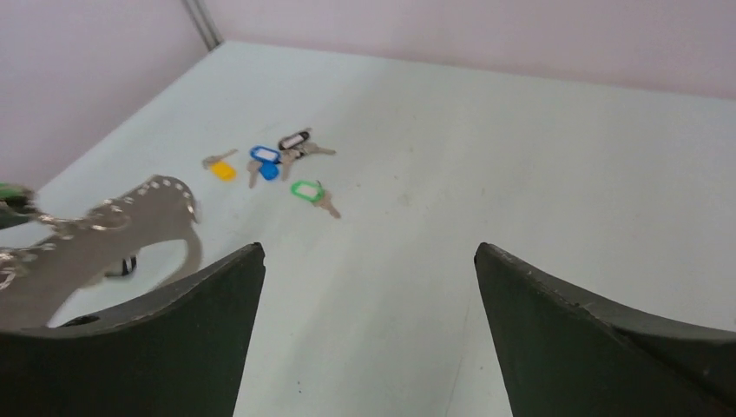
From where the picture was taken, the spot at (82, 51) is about 0.627 m away.
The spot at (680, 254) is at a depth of 0.339 m.
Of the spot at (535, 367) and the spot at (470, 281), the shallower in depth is the spot at (535, 367).
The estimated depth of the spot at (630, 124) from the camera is 0.447 m.
